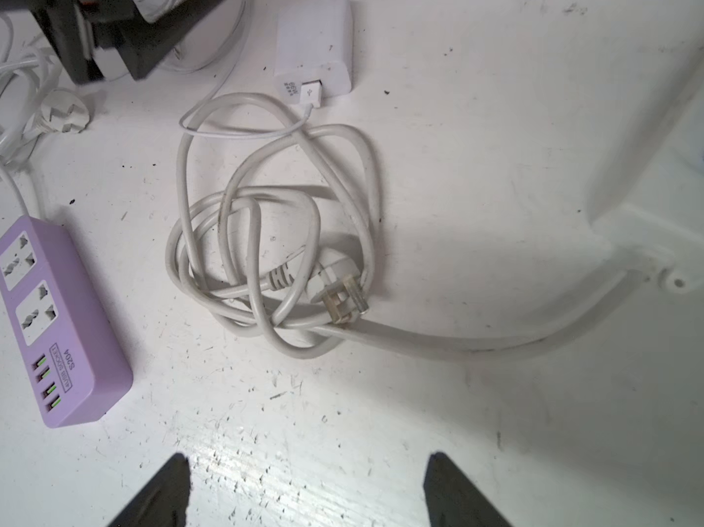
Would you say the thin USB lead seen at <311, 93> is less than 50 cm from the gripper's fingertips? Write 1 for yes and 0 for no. 1
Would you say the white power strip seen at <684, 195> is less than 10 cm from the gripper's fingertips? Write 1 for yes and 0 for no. 0
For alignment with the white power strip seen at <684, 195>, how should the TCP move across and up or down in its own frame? 16.1 cm to the right; 5.4 cm up
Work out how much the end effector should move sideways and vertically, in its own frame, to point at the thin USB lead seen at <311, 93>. 0.4 cm to the right; 9.2 cm up
